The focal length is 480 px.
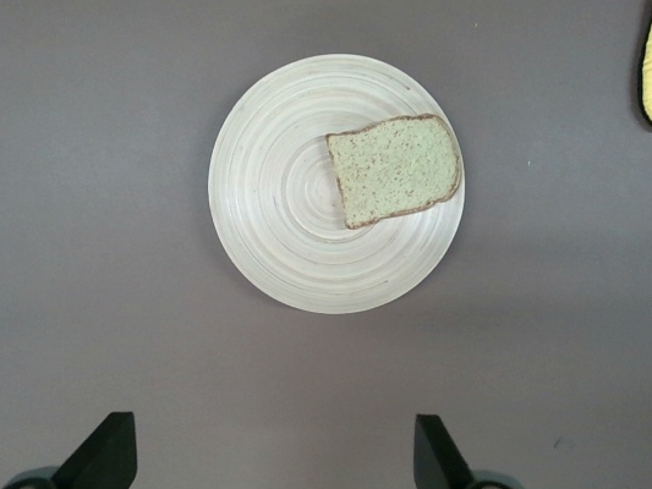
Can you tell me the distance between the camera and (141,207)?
59.4 cm

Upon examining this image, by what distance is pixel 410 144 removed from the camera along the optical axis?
55.4cm

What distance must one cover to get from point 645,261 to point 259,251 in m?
0.492

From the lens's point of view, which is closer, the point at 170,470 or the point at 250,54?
the point at 250,54

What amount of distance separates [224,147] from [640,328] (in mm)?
581

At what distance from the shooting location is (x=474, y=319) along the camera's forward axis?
24.63 inches

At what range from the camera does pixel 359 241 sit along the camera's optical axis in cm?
59.7

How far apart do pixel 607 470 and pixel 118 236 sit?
2.393 feet

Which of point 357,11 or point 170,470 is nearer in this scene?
point 357,11

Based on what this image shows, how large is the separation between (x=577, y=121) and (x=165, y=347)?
59.8 centimetres

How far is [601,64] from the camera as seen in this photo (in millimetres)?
599

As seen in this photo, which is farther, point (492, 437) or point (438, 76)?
point (492, 437)

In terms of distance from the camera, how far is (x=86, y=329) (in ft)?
1.985

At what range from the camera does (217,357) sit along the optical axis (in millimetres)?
617

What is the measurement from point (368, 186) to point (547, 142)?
23.5cm

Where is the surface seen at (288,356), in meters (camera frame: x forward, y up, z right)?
(0.622, -0.149, -0.051)

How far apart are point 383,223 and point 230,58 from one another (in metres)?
0.276

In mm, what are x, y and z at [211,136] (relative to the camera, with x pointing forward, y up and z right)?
(592, 135, -144)

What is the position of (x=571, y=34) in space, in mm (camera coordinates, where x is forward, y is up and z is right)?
(594, 254, 297)

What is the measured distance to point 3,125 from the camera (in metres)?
0.575

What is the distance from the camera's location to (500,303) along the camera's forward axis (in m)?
0.624
